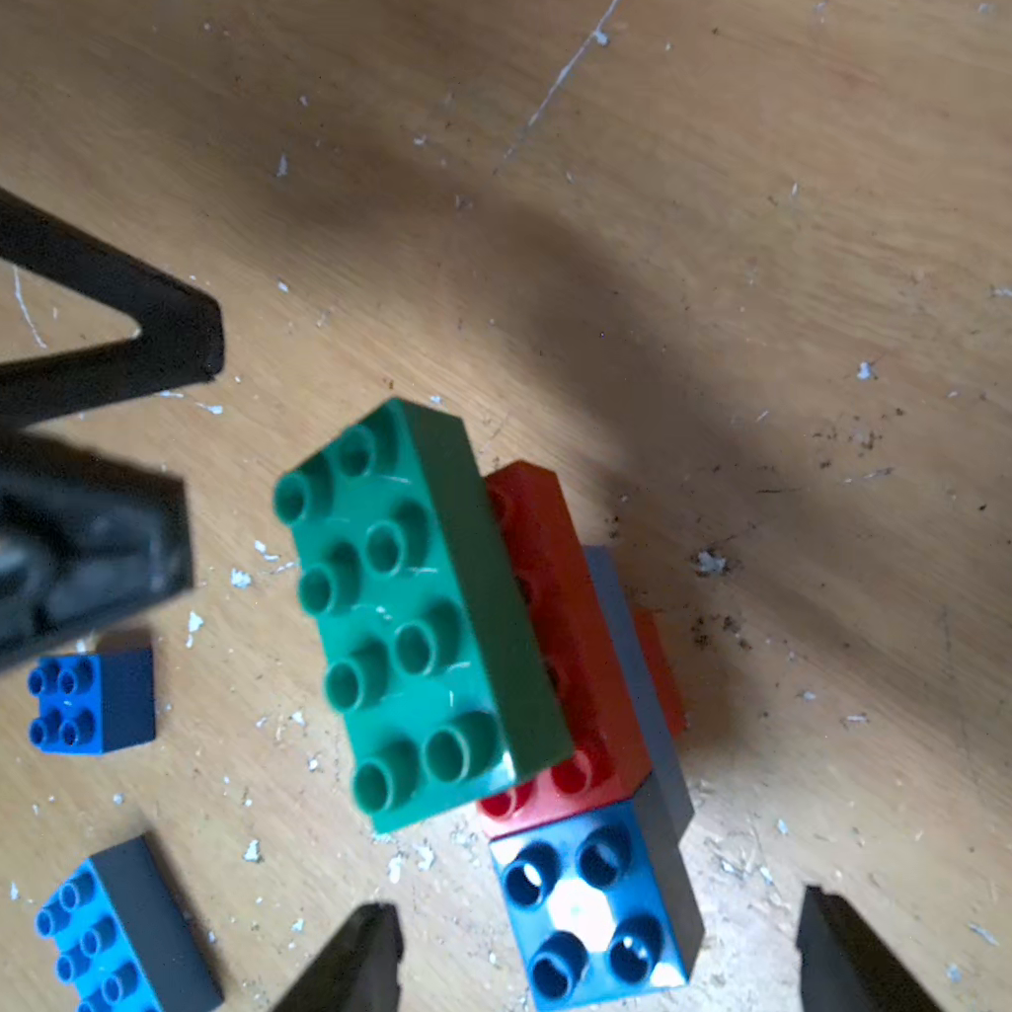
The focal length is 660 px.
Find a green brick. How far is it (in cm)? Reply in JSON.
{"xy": [435, 680], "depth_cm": 10.8}
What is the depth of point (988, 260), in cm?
15.1
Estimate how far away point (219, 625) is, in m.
0.231
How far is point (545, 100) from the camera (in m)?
0.189
